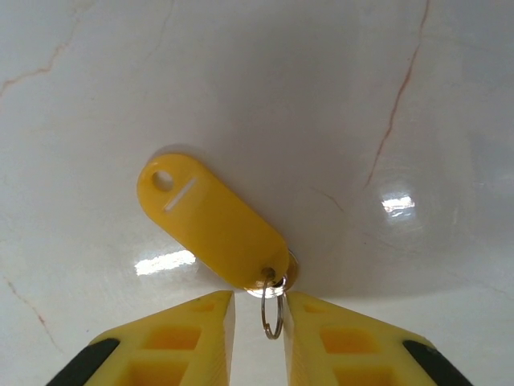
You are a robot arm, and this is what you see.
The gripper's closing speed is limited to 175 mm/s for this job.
Q1. I'd like the distance from the camera to the object at pixel (x=211, y=219).
A1. About 88 mm.

Q2. Can u tell how long the object at pixel (x=211, y=219) is
A2. About 49 mm.

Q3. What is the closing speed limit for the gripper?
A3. The gripper's closing speed is limited to 175 mm/s.

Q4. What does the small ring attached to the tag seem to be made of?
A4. Shiny metal

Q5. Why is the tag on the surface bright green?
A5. It isn't green; it's yellow.

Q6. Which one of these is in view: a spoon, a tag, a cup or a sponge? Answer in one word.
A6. Tag

